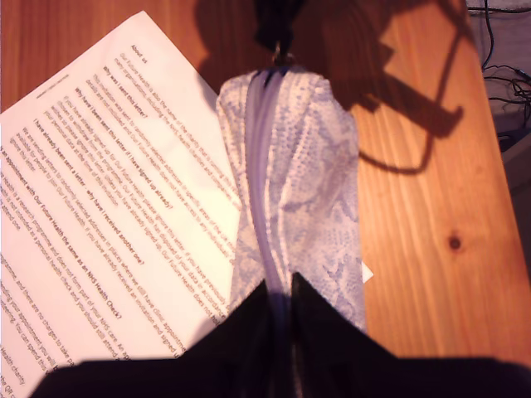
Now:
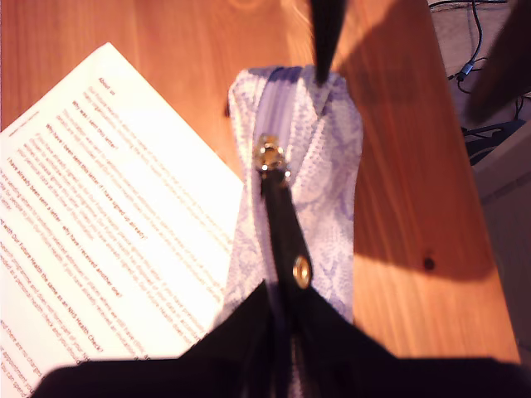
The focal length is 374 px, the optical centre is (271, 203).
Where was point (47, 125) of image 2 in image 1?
[76, 89]
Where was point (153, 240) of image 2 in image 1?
[177, 209]
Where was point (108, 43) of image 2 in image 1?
[142, 11]
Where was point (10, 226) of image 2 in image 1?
[33, 187]
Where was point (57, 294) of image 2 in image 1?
[77, 258]
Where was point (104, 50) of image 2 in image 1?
[139, 17]
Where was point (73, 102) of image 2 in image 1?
[104, 67]
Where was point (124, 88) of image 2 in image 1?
[155, 56]
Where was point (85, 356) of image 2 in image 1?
[104, 322]
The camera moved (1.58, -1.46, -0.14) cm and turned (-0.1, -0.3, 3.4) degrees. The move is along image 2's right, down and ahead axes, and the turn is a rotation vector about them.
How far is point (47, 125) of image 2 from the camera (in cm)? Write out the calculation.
Match in image 1: (76, 89)
Lens distortion: small
Corrected for the turn = (76, 89) rotated by (0.1, 0.3, -3.4) degrees = (72, 100)
Parallax in x = 72 - 47 = 25 px
Pixels from centre = 72 - 271 = -199 px
Depth = (focal length * move right - pixels from centre * move ahead) / parallax = (374 * 1.58 - (-199) * (-0.14)) / 25 = (590.92 - 27.86) / 25 = 563.06 / 25 = 22.5 cm
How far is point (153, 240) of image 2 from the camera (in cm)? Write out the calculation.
Match in image 1: (177, 209)
Lens distortion: small
Corrected for the turn = (177, 209) rotated by (0.1, 0.3, -3.4) degrees = (180, 214)
Parallax in x = 180 - 153 = 27 px
Pixels from centre = 180 - 271 = -91 px
Depth = (focal length * move right - pixels from centre * move ahead) / parallax = (374 * 1.58 - (-91) * (-0.14)) / 27 = (590.92 - 12.74) / 27 = 578.18 / 27 = 21.4 cm
